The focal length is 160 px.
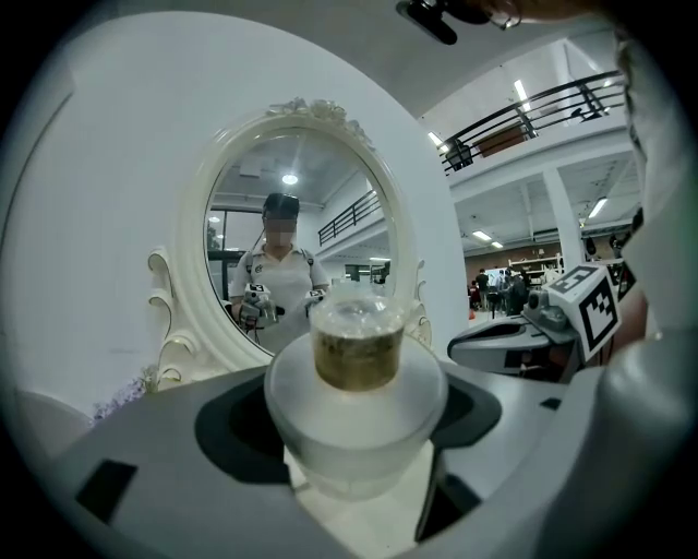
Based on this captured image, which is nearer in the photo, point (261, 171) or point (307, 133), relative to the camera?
point (261, 171)

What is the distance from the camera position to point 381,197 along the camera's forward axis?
45.9cm

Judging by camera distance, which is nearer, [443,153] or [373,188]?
[373,188]

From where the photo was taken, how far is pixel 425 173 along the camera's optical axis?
2.063ft

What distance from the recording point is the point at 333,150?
1.271 ft

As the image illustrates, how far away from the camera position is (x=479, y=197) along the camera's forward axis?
2.059m

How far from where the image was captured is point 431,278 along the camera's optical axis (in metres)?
0.529

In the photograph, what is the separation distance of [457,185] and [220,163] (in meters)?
3.113

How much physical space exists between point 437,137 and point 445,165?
1771mm

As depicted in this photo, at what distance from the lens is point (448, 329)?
599 millimetres

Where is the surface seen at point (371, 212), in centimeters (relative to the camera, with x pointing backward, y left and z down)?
(-46.6, -6.4, -20.1)

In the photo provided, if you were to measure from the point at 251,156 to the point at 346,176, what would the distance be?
0.803 feet

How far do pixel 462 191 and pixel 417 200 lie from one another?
2.523 m

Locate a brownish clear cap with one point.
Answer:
(358, 347)

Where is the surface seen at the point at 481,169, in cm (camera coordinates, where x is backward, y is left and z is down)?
(-178.7, -196.0, -164.0)

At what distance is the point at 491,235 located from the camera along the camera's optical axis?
3.718 metres

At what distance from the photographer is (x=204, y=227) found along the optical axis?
0.700ft

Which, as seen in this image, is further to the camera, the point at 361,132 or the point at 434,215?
the point at 434,215
